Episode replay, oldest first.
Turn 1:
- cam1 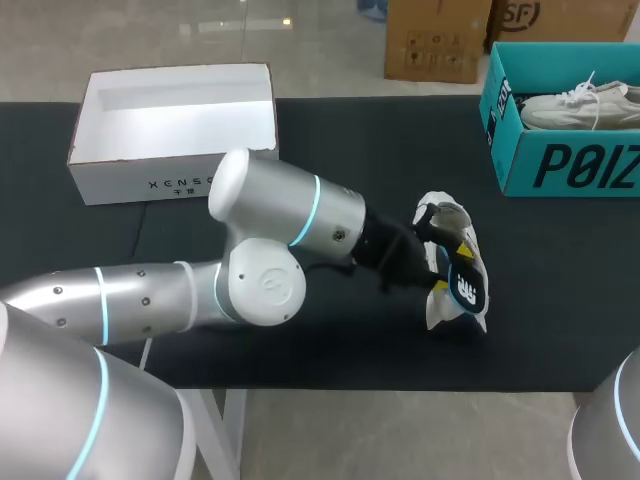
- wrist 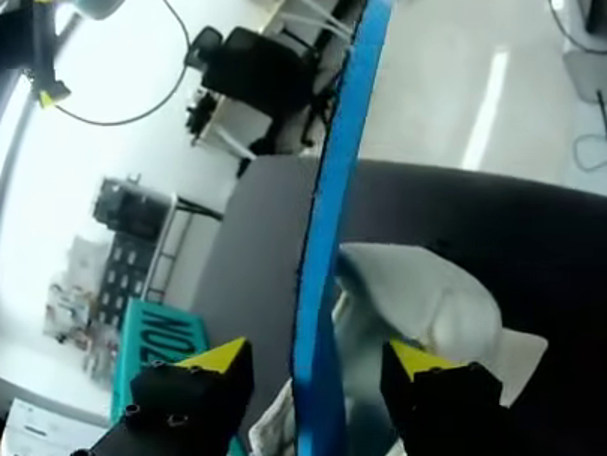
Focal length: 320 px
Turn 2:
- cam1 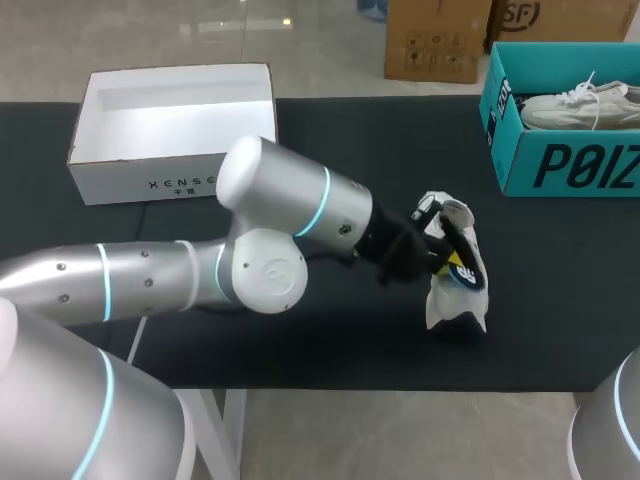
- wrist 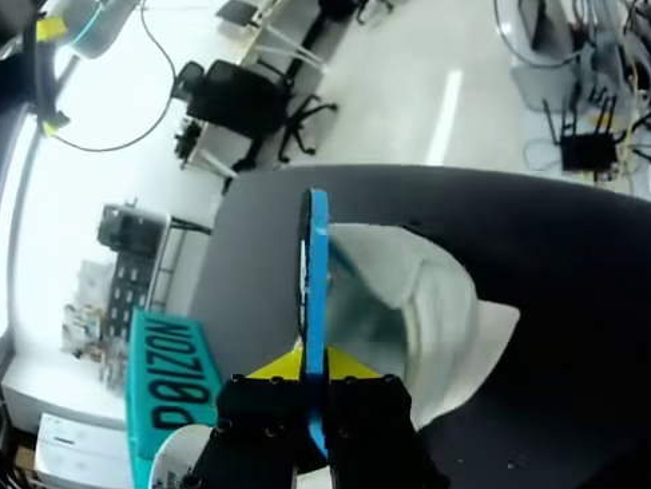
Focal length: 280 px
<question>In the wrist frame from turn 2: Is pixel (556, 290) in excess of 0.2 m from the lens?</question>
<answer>No.</answer>
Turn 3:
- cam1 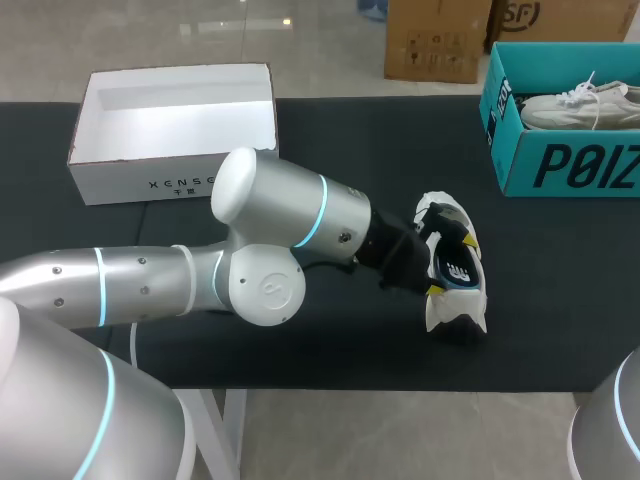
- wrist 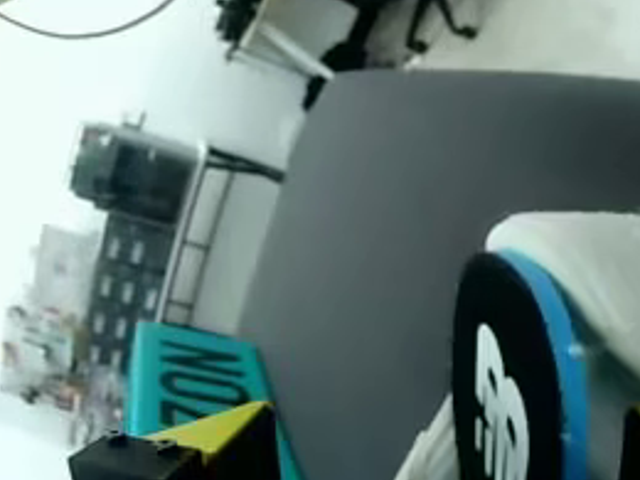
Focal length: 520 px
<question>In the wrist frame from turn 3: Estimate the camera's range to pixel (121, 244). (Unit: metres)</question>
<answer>Approx. 2.54 m.</answer>
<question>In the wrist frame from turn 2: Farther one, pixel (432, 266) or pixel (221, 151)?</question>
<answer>Pixel (221, 151).</answer>
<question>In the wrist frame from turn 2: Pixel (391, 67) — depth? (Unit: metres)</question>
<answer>Approx. 1.54 m.</answer>
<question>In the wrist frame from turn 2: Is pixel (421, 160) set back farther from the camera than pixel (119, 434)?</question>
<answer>No.</answer>
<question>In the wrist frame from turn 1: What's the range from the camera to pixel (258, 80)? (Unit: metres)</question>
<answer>Approx. 1.69 m.</answer>
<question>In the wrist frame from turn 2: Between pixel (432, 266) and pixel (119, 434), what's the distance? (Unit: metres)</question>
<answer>Approx. 3.95 m.</answer>
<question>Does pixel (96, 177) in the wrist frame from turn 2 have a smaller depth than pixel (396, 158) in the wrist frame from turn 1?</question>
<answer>No.</answer>
